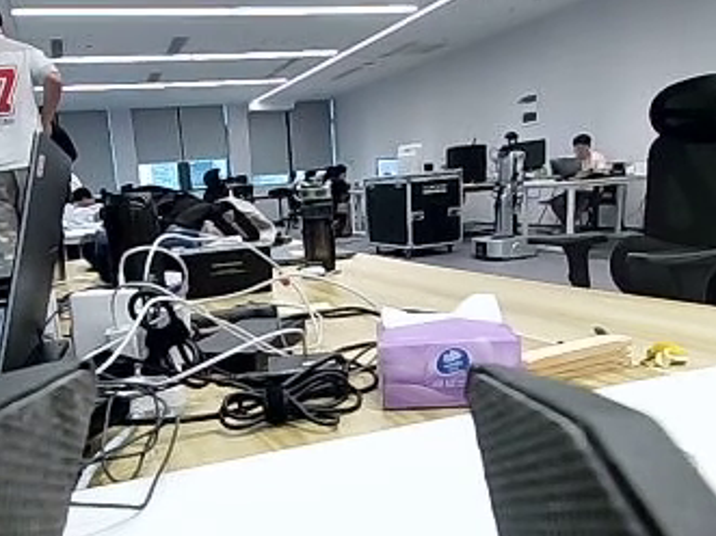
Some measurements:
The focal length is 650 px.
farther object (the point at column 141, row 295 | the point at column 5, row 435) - The point at column 141, row 295.
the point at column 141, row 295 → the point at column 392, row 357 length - 10.1 inches.
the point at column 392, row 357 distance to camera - 22.9 inches.
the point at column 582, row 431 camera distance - 2.7 inches.
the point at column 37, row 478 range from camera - 2.9 inches.
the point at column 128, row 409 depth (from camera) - 22.5 inches.
